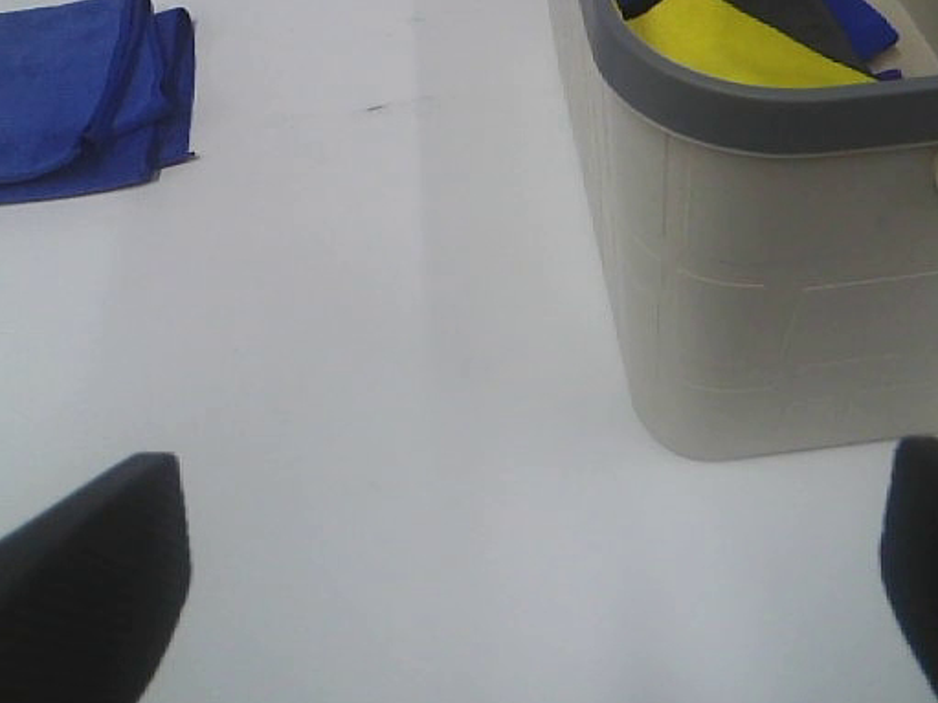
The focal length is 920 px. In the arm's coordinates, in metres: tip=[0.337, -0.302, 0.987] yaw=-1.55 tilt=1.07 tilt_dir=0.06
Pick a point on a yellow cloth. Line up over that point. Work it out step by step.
Yellow cloth: pixel (733, 43)
Spot straight below the gripper: below the image
Offset right in the image ≈ 0.097 m
Offset up in the image ≈ 0.331 m
Image right, in the arm's axes = (cos(yaw), sin(yaw)) = (cos(-1.55), sin(-1.55)) = (0.021, -1.000)
Image up, in the arm's axes = (-sin(yaw), cos(yaw)) = (1.000, 0.021)
Move = offset right * image right + offset up * image up = 0.097 * (0.021, -1.000) + 0.331 * (1.000, 0.021) = (0.333, -0.090) m
New position = tip + move = (0.337, -0.302) + (0.333, -0.090) = (0.670, -0.392) m
Distance to move = sqrt(0.333^2 + (-0.090)^2) = 0.345 m
Already lined up (within 0.02 m)? 0.345 >= 0.02, so no
